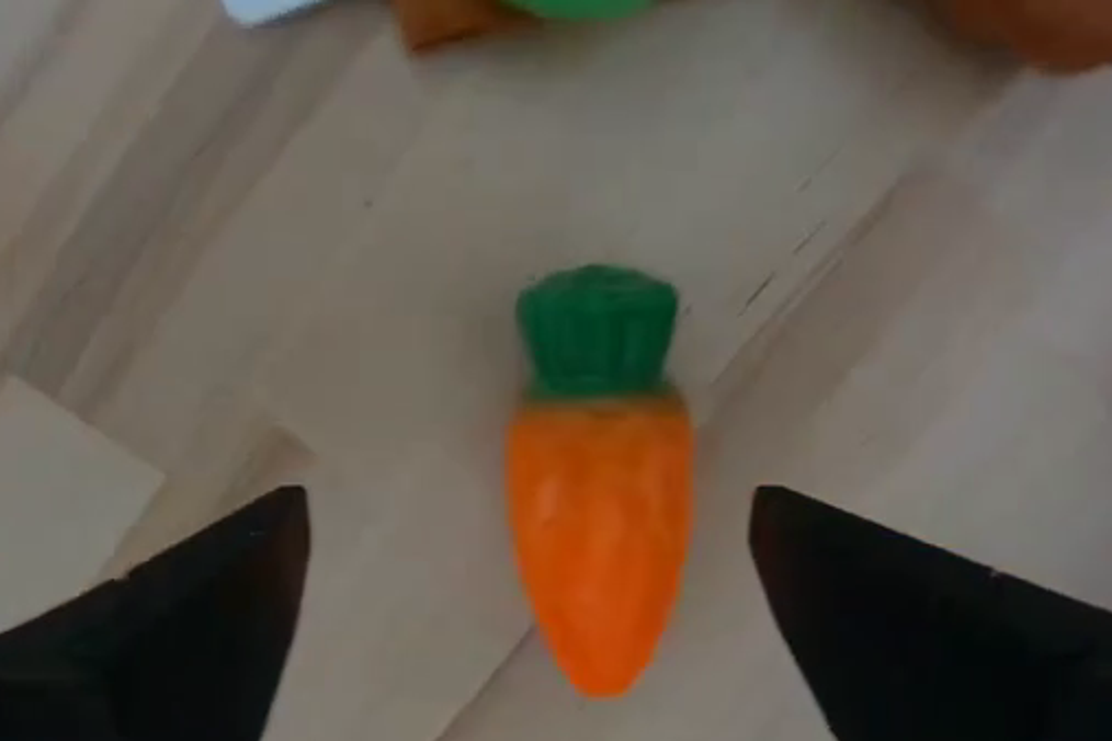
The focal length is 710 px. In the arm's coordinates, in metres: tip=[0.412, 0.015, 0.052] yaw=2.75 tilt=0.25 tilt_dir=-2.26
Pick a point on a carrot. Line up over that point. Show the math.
Carrot: at (599, 430)
Where the gripper would land: (506, 473)
Offset right in the image ≈ 0.016 m
Offset up in the image ≈ 0.011 m
Image right, in the arm's axes = (cos(yaw), sin(yaw)) = (cos(2.75), sin(2.75)) = (-0.924, 0.382)
Image up, in the arm's axes = (-sin(yaw), cos(yaw)) = (-0.382, -0.924)
Move = offset right × image right + offset up × image up = 0.016 × (-0.924, 0.382) + 0.011 × (-0.382, -0.924) = (-0.019, -0.004) m
Target = tip + move = (0.412, 0.015) + (-0.019, -0.004) = (0.393, 0.011) m
Distance to move = √((-0.019)² + (-0.004)²) = 0.019 m
Lined up already (within 0.02 m)? 0.019 < 0.02, so yes
